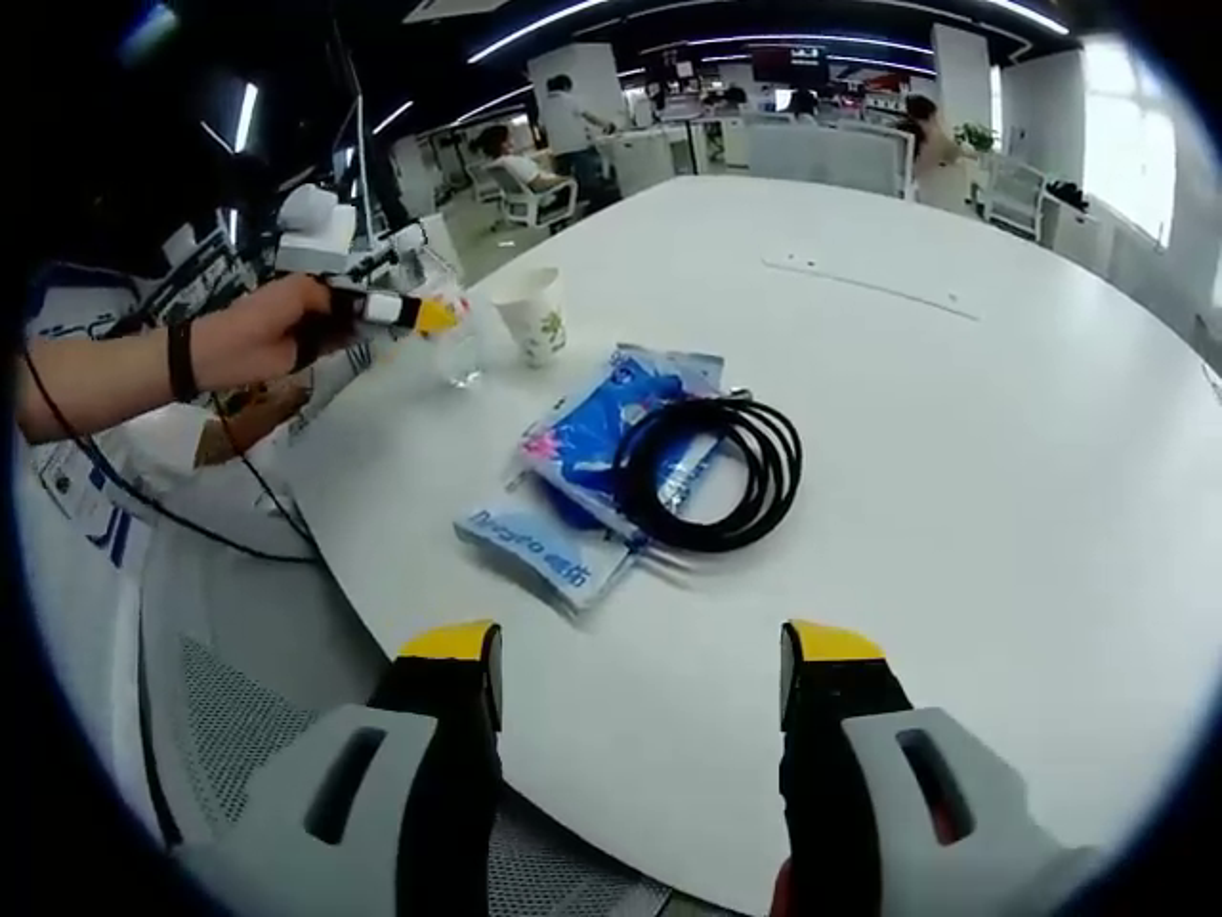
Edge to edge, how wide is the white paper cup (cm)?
Approx. 5.4 centimetres.
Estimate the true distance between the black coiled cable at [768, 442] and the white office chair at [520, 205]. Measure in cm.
Approx. 269.7 centimetres.
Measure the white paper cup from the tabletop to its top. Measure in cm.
Approx. 8.1 centimetres.
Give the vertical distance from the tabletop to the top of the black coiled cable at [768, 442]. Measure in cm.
Approx. 3.2 centimetres.
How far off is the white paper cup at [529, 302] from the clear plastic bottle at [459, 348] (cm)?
Approx. 9.1 centimetres.
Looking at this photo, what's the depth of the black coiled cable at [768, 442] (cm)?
Approx. 24.7 centimetres.
